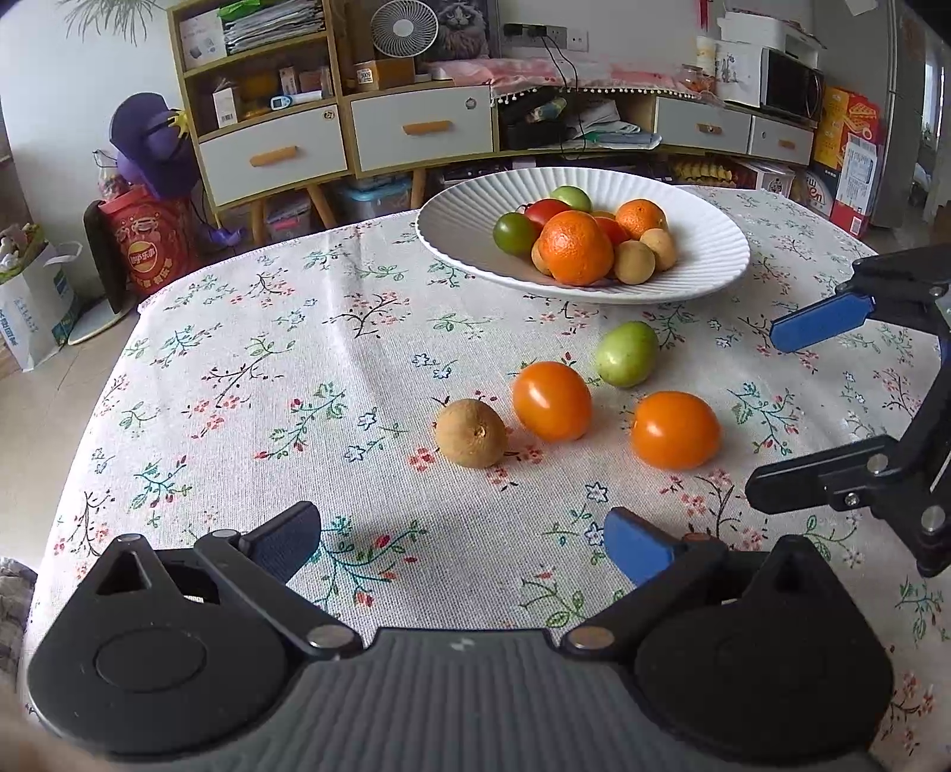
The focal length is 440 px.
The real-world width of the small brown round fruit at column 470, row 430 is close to 0.027 m.
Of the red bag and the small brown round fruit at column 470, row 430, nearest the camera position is the small brown round fruit.
